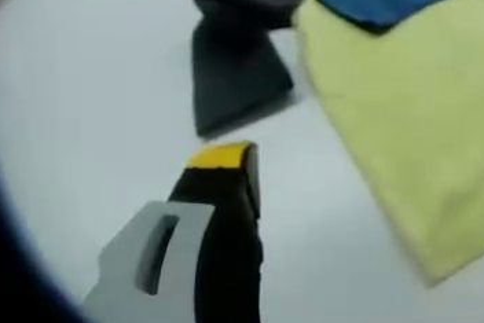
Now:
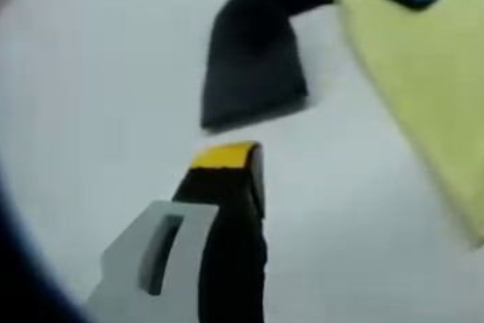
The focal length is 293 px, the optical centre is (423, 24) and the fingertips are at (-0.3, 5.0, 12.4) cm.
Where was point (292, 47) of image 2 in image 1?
[273, 54]
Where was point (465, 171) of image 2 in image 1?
[420, 208]
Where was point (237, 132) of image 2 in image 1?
[227, 137]
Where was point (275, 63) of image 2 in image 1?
[261, 69]
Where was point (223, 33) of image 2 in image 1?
[201, 50]
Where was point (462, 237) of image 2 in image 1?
[416, 277]
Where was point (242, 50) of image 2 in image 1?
[225, 61]
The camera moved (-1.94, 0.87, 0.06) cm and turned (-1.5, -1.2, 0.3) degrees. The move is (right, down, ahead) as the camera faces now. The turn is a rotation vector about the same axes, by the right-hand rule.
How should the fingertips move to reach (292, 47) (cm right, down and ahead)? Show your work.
Same point in image 1: (273, 54)
Lens distortion: too large to triangulate
Depth by eye ≈ 21.6 cm
Right of the camera ≈ -10.5 cm
Down from the camera ≈ 1.8 cm
From the fingertips = (right, down, depth) - fingertips = (-10.5, 1.8, 21.6) - (-0.3, 5.0, 12.4) = (-10.2, -3.2, 9.2) cm
Between the fingers? no
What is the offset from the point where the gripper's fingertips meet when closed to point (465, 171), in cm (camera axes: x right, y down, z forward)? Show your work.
Same point in image 1: (420, 208)
Lens distortion: too large to triangulate
Depth by eye ≈ 16.4 cm
Right of the camera ≈ 2.6 cm
Down from the camera ≈ 9.1 cm
From the fingertips = (right, down, depth) - fingertips = (2.6, 9.1, 16.4) - (-0.3, 5.0, 12.4) = (2.9, 4.1, 4.0) cm
Between the fingers? no
